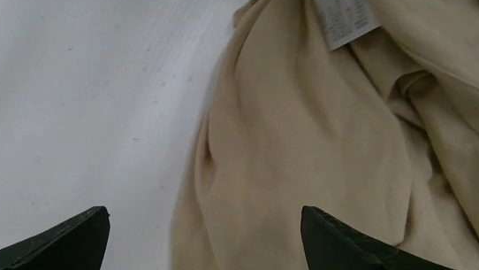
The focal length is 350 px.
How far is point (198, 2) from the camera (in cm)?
24.7
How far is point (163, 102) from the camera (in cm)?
24.3
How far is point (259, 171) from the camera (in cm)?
19.7
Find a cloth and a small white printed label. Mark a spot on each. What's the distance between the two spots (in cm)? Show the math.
Cloth: pixel (373, 131), depth ~ 18.6 cm
Small white printed label: pixel (347, 17), depth ~ 17.8 cm
Gap in the image plane ~ 6.0 cm
Depth gap = 18.6 - 17.8 = 0.8 cm
Total distance = sqrt(gap in the image plane**2 + depth gap**2) = sqrt(6.0**2 + 0.8**2) = 6.1 cm
